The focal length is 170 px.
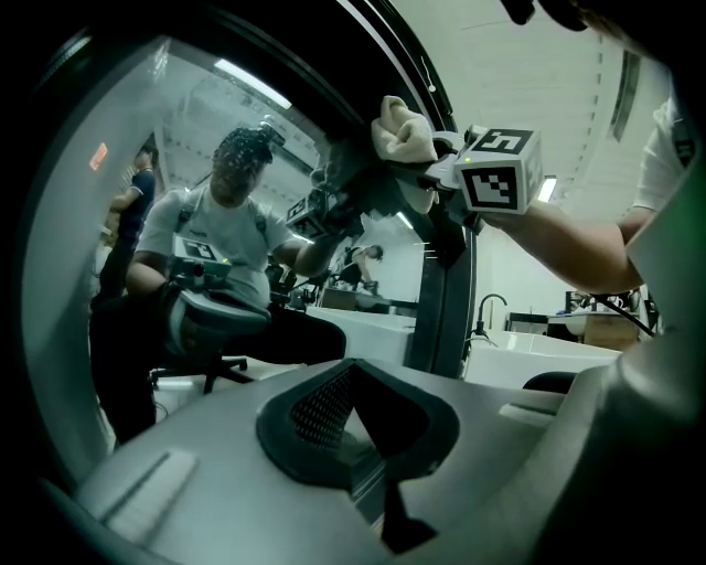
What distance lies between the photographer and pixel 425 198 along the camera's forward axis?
214 mm

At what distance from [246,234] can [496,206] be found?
1.804 ft

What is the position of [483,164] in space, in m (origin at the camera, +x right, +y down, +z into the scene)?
(0.108, -0.098, 0.103)

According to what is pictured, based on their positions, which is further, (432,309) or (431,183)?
(432,309)

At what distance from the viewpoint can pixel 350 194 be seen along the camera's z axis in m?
0.226

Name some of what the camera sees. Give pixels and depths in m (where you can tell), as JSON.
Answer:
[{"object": "cloth", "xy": [403, 130], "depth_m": 0.137}, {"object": "chair", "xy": [211, 320]}]

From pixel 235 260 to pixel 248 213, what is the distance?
0.145 meters

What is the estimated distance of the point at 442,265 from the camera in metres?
0.558

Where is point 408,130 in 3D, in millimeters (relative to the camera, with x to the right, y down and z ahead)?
(56, -158, 135)

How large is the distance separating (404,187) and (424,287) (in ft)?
1.458

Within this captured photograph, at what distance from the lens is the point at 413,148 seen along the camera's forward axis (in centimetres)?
13.8

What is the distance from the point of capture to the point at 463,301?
0.521m

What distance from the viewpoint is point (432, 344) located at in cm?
55.5

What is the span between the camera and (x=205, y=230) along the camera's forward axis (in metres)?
0.344

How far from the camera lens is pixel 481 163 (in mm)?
103

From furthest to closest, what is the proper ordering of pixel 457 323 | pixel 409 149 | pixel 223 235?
pixel 457 323 → pixel 223 235 → pixel 409 149

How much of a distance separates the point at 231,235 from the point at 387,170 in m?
0.434

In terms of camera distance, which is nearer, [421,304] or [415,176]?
[415,176]
